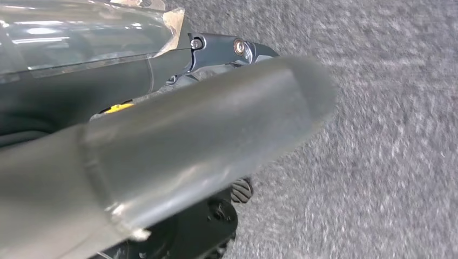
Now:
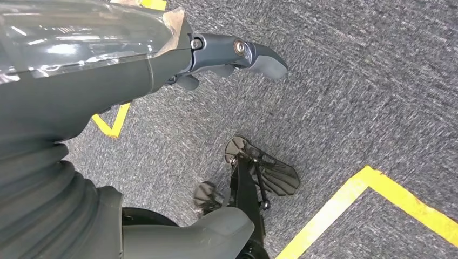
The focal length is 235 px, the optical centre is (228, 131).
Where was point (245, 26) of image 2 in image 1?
out of view
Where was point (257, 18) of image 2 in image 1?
out of view
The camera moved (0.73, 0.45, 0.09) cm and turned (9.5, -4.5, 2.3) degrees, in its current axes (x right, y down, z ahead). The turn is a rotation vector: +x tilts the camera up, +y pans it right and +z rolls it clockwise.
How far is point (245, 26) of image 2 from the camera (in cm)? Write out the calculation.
Match in image 1: out of view, so can't triangulate
Depth ≈ 21.1 cm
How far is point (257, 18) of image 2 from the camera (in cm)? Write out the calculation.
Match in image 1: out of view, so can't triangulate
Depth ≈ 20.5 cm
